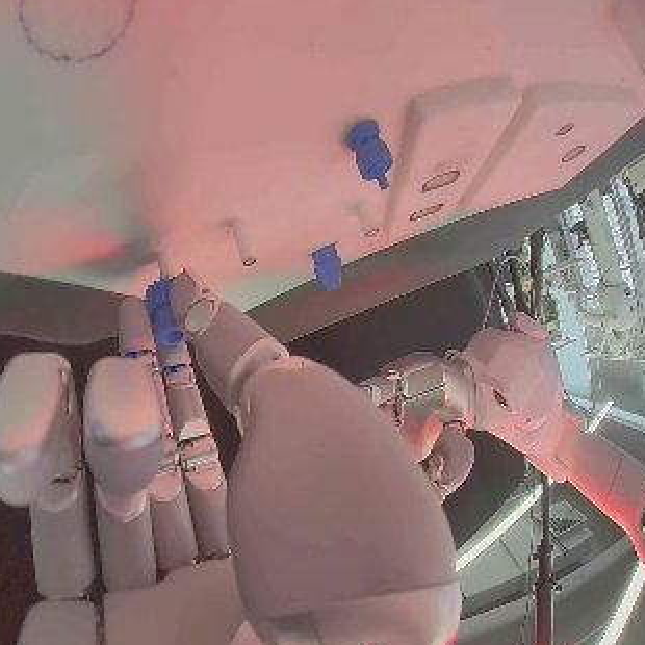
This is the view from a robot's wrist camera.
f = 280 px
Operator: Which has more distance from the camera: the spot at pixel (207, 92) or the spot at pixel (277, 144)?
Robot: spot at pixel (277, 144)
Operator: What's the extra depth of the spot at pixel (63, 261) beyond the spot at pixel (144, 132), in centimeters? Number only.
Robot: 2.1
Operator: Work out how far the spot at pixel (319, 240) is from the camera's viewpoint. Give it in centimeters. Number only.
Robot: 20.4
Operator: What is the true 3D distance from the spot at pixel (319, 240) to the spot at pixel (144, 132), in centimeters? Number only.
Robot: 14.5
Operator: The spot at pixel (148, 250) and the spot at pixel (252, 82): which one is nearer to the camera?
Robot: spot at pixel (252, 82)
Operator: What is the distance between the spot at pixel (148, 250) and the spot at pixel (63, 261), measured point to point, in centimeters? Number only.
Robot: 4.1
